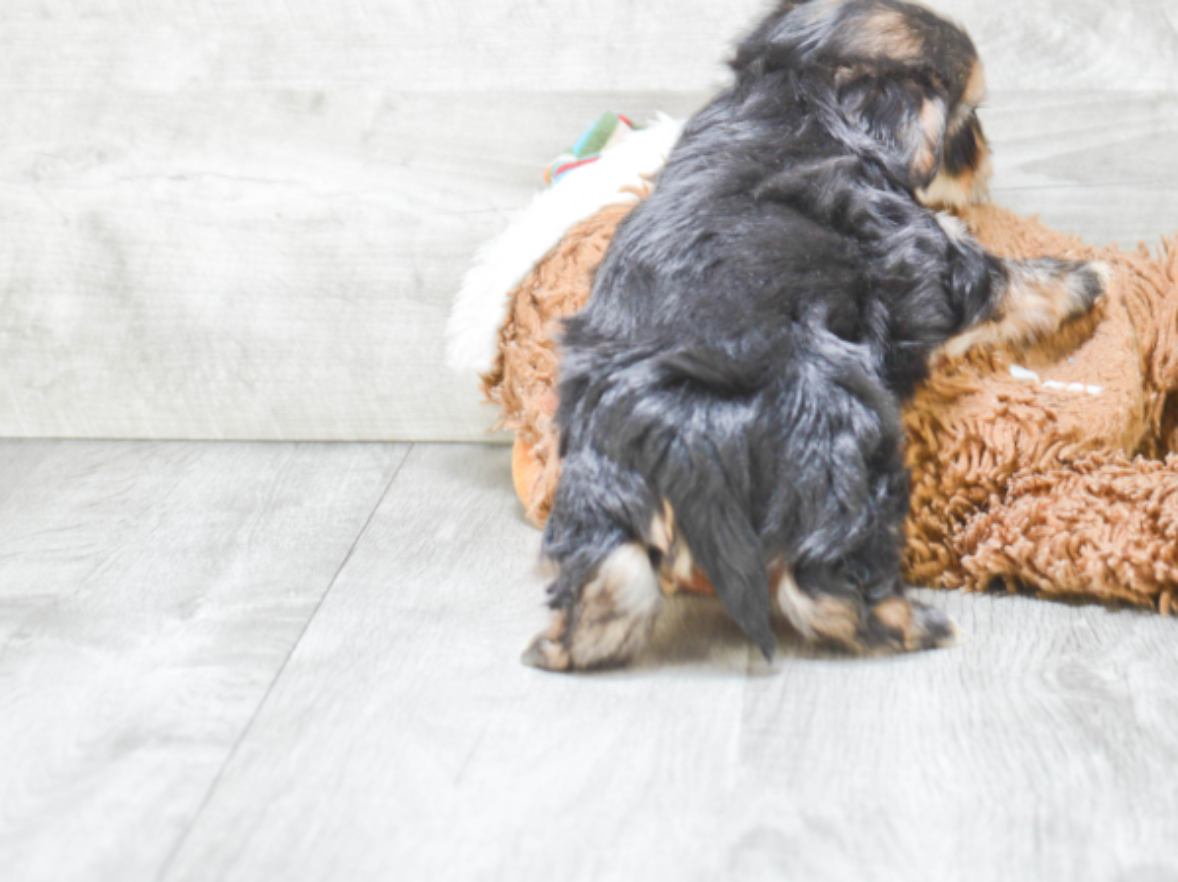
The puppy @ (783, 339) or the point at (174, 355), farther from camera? The point at (174, 355).
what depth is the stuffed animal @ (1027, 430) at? Around 31.1 inches.
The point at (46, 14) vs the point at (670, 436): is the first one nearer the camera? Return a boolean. False
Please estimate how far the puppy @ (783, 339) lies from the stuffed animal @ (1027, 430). Around 4.2 inches.
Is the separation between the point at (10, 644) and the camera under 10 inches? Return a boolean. False
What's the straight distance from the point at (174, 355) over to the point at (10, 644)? Around 8.8 inches.
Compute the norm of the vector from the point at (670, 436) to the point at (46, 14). Around 15.4 inches.
